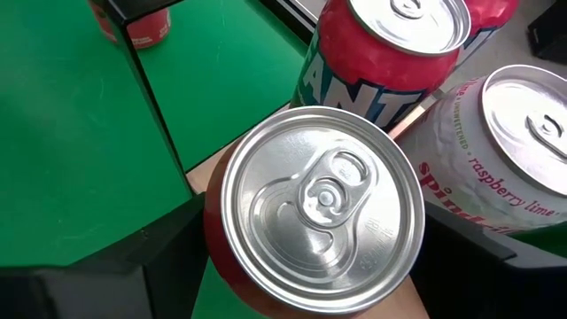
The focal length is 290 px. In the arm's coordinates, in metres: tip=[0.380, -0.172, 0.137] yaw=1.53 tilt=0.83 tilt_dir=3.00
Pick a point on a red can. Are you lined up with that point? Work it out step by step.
Red can: at (320, 208)
Where the gripper would land, going straight down: (310, 206)
Error right in the picture ≈ -0.006 m (as if seen from straight overhead; perspective puts the point's pixel right of the landing spot)
Error up in the picture ≈ -0.011 m
Picture right, in the arm's axes = (cos(yaw), sin(yaw)) = (cos(1.53), sin(1.53)) = (0.041, 0.999)
Picture up, in the arm's axes = (-sin(yaw), cos(yaw)) = (-0.999, 0.041)
Move = error right * picture right + error up * picture up = -0.006 * (0.041, 0.999) + (-0.011) * (-0.999, 0.041) = (0.011, -0.006) m
Target = tip + move = (0.380, -0.172) + (0.011, -0.006) = (0.391, -0.178) m
Length of the move = sqrt(0.011^2 + (-0.006)^2) = 0.013 m
Lined up (within 0.02 m)? 0.013 < 0.02, so yes
